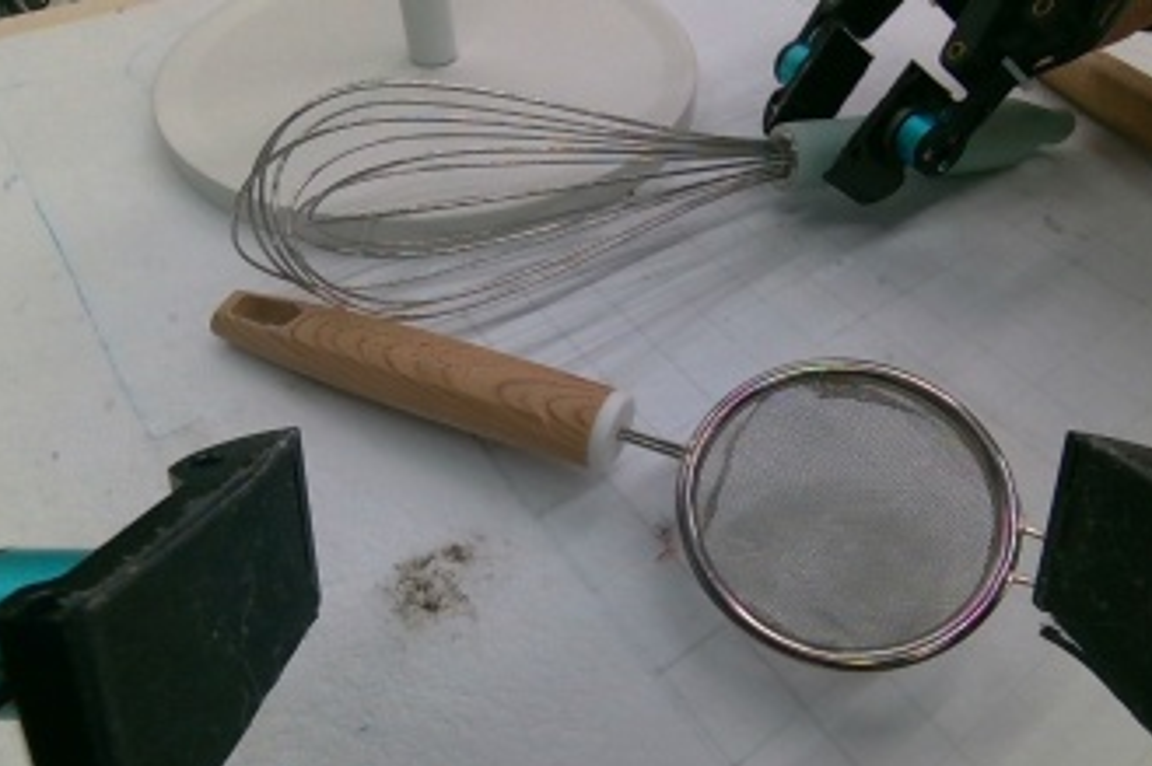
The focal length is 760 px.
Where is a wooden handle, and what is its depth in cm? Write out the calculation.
Position in the image: (435, 376)
Opposite edges: (408, 410), (431, 333)
Span in the image = √((431 - 408)² + (410 - 333)²) = 80 px
True span ≈ 2.0 cm
Distance from the camera = focal length × true span / span in the image = 760 × 2.0 / 80 = 19.0 cm
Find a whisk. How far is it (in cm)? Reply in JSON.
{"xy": [502, 183], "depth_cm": 25.0}
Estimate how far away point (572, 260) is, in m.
0.243
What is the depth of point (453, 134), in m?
0.268
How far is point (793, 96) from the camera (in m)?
0.258
